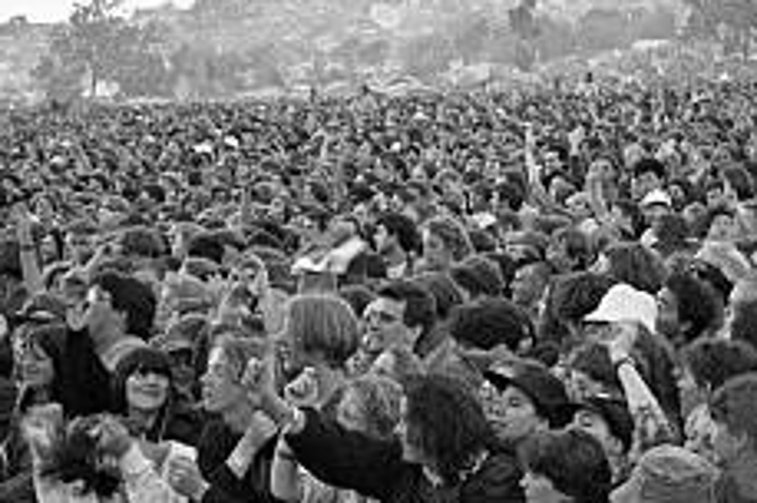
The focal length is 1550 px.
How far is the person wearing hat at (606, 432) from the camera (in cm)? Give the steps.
Endpoints: (578, 401), (629, 476)
True size ≈ 31.4 cm
Size in pixels = √((629 - 578)² + (476 - 401)²) = 91 px
Depth = focal length · true size / size in pixels = 1550 · 31.4 / 91 = 534.8 cm
